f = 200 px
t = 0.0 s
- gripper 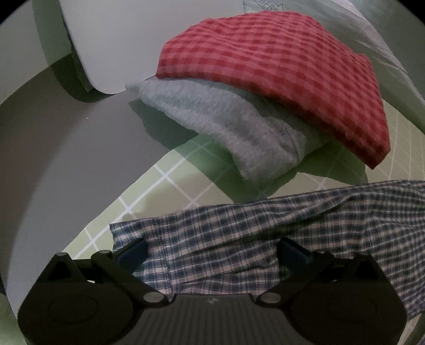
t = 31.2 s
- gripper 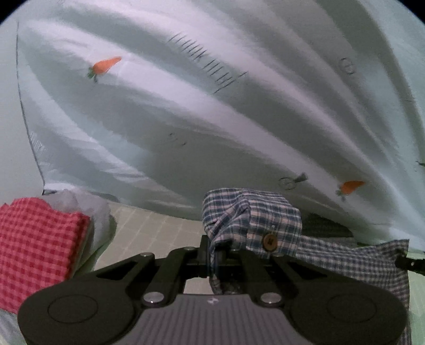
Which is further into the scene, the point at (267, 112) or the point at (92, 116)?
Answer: the point at (92, 116)
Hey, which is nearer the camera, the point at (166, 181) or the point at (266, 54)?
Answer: the point at (266, 54)
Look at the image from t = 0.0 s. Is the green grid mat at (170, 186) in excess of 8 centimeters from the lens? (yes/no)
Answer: yes
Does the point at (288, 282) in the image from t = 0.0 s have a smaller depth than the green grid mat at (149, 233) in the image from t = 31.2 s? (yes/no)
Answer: yes
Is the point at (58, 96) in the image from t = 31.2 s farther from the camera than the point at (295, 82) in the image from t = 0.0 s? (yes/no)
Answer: yes
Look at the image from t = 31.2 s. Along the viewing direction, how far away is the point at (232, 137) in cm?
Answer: roughly 25.5 centimeters
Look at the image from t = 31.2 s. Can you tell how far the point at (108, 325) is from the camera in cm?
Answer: roughly 3.9 centimeters
